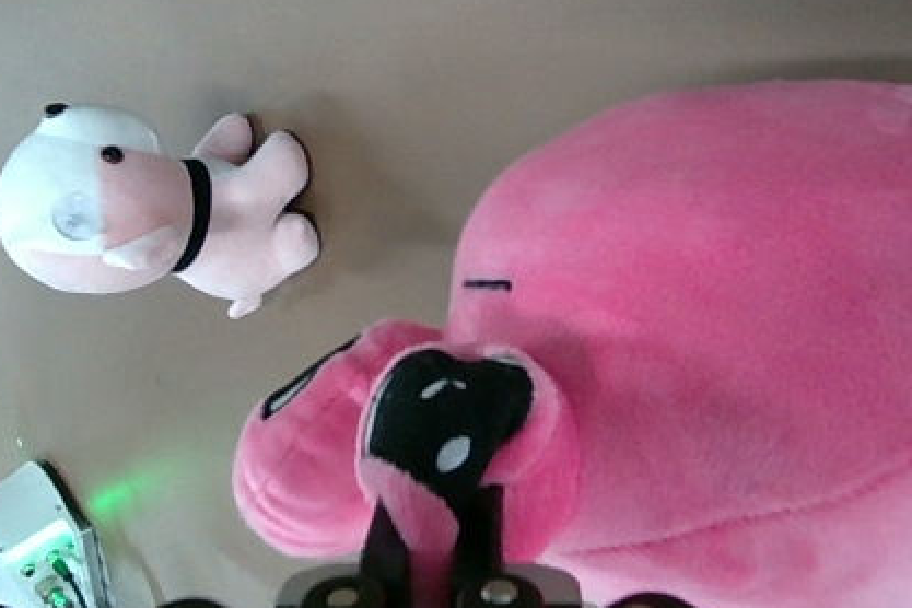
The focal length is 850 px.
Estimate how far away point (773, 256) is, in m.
0.176
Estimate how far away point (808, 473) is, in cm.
16.2
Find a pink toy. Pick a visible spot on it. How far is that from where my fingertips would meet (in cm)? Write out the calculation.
Where the fingertips would meet: at (441, 525), depth ≈ 16.4 cm
Pink toy: at (95, 213), depth ≈ 45.5 cm
Forward = object depth − fingertip depth = 45.5 − 16.4 = 29.1 cm
Right of the fingertips ≈ -20.6 cm
Down from the fingertips ≈ -6.2 cm
Distance = √(forward² + right² + down²) = √(29.1² + (-20.6)² + (-6.2)²) = 36.2 cm
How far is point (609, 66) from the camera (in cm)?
38.9
